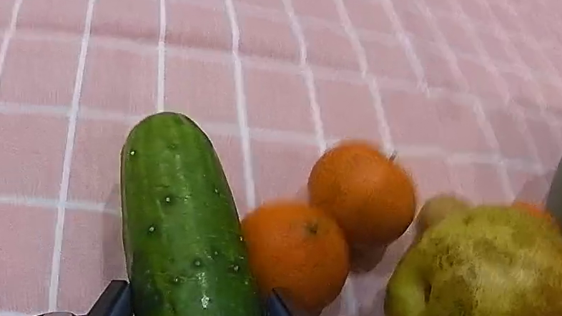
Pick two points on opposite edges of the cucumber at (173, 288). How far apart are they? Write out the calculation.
Real span ≈ 3.3 cm
Opposite edges: (132, 299), (249, 269)
Apparent span = sqrt((249 - 132)^2 + (299 - 269)^2) = 121 px
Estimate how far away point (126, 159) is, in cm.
16.7
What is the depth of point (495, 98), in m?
0.314
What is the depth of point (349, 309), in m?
0.204
